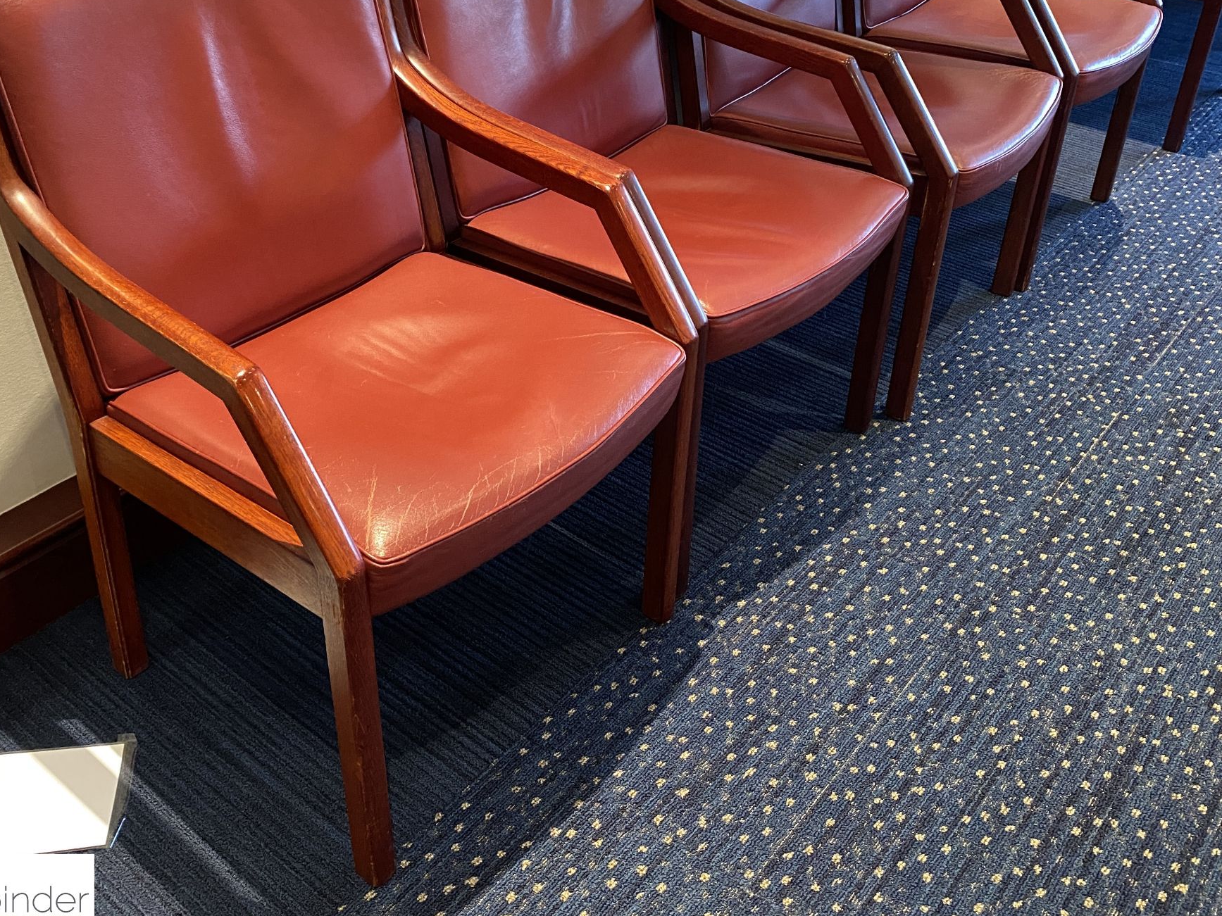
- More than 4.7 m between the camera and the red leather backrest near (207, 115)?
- no
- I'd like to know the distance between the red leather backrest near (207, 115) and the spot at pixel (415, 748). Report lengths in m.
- 0.72 m
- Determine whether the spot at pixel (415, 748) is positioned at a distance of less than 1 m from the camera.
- no
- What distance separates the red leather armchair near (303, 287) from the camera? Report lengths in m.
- 2.05 m
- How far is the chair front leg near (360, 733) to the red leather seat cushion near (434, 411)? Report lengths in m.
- 0.32 m
